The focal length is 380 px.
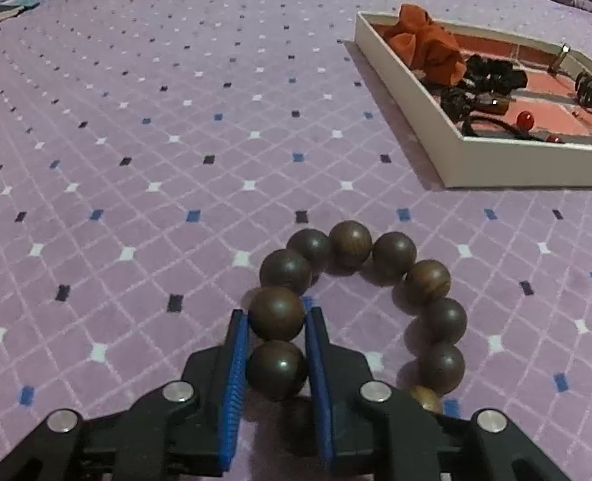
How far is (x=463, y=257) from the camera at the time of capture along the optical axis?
0.17 meters

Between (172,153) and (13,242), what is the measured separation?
0.365 feet

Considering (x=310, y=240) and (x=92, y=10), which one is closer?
(x=310, y=240)

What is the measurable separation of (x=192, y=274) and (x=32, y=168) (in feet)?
0.51

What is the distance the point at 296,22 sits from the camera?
40.5 cm

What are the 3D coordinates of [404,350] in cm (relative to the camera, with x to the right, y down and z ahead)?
(4.2, 4.3, 14.1)

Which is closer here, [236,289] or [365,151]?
[236,289]

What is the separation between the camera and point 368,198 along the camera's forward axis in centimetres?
20.2

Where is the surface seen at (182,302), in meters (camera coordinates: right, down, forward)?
(-0.046, 0.026, 0.152)

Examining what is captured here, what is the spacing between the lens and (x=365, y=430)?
7.0cm

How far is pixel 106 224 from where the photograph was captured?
181 mm

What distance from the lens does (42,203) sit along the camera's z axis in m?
0.19

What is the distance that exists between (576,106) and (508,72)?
4.26 inches

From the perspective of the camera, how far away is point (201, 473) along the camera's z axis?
0.07 meters

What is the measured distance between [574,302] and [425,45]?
0.710ft

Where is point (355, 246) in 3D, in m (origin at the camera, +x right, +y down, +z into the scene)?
(0.025, 0.003, 0.158)

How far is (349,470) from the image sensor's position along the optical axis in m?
0.07

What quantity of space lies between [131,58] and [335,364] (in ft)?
1.25

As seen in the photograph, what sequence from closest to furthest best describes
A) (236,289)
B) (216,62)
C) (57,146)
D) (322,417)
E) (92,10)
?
(322,417) → (236,289) → (57,146) → (216,62) → (92,10)

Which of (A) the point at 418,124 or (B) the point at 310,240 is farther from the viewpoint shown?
(A) the point at 418,124

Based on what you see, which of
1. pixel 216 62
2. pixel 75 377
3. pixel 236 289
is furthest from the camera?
pixel 216 62

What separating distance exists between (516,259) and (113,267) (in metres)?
0.20

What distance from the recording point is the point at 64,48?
38.9cm
